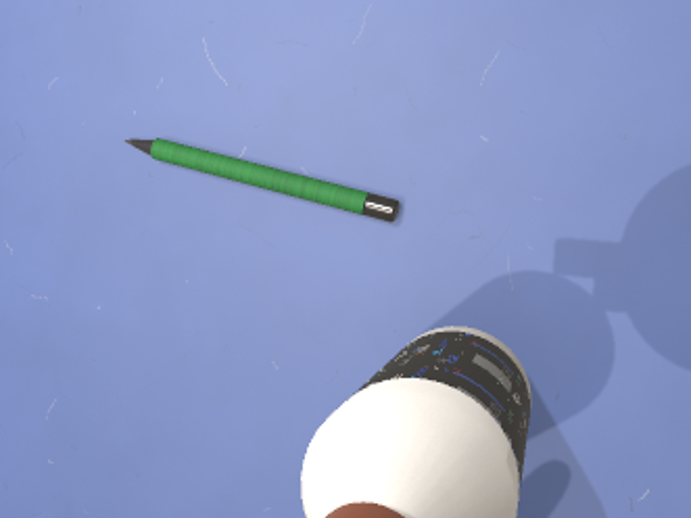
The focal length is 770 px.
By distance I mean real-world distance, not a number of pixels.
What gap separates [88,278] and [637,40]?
0.936 feet

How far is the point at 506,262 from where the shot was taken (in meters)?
0.347

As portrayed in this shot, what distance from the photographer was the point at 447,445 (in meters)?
0.212

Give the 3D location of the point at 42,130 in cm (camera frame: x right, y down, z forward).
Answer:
(-16.4, -6.9, 40.5)

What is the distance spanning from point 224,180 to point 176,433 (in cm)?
13.5

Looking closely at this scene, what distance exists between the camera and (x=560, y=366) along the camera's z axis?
344 mm

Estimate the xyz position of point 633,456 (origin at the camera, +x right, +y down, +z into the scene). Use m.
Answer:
(0.123, 0.085, 0.339)

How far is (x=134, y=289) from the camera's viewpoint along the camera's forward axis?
1.302 ft

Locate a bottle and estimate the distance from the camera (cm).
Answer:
[418, 471], 20.2 cm

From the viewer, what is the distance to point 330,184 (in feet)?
1.171

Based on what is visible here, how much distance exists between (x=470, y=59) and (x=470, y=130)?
31mm

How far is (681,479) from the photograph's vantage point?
33.5 cm

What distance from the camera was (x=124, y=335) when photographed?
40.0 cm

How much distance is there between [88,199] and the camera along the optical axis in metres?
0.400

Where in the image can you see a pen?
(272,178)
